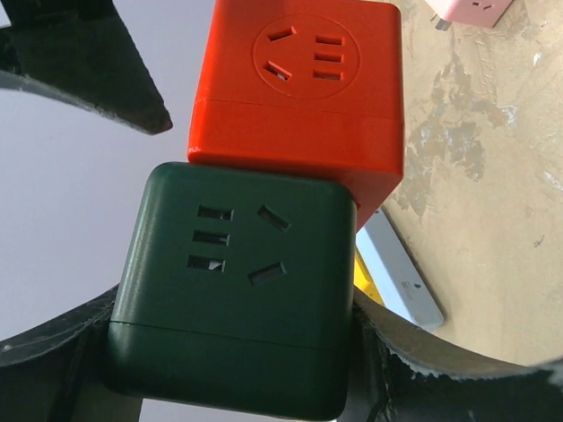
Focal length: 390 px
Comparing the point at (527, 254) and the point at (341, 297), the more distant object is the point at (527, 254).
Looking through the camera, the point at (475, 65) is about 376 millimeters away.
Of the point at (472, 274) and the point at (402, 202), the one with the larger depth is the point at (402, 202).
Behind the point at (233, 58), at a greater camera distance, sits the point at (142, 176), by 653 millimeters.
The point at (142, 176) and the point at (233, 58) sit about 705 millimeters from each other.
